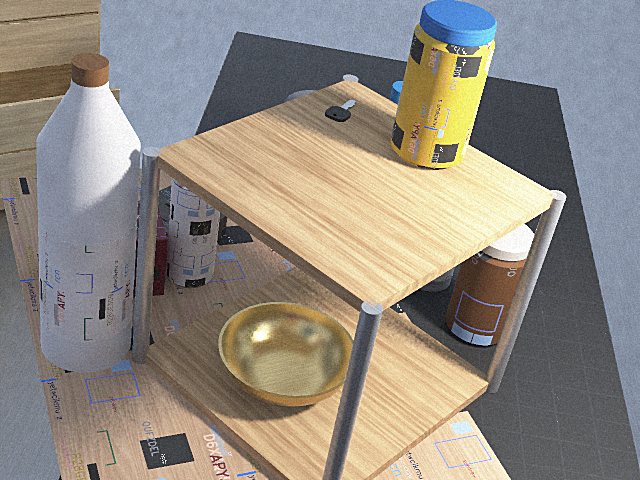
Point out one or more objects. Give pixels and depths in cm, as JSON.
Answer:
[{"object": "bowl", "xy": [285, 353], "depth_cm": 100.5}, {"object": "jar", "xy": [488, 288], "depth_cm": 103.2}]

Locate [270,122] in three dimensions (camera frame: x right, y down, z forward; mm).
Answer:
(-46, -108, 918)

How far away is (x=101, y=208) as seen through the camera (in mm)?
855

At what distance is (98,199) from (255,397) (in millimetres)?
235

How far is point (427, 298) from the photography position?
113.7 cm

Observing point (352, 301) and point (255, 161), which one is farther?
point (255, 161)

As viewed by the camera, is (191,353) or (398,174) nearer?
(398,174)

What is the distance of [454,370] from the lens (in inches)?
40.49

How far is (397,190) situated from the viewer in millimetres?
857

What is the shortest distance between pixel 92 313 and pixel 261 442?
19.6cm

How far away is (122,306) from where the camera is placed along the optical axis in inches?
37.06

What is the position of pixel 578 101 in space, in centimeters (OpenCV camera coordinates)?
(92.8, -49.7, 358.4)

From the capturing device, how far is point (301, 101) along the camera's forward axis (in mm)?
959

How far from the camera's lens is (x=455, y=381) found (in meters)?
1.01

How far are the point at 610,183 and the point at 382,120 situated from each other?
235.5 cm

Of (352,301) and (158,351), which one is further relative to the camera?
(158,351)

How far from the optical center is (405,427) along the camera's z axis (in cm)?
95.3

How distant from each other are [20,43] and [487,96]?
1.24 m
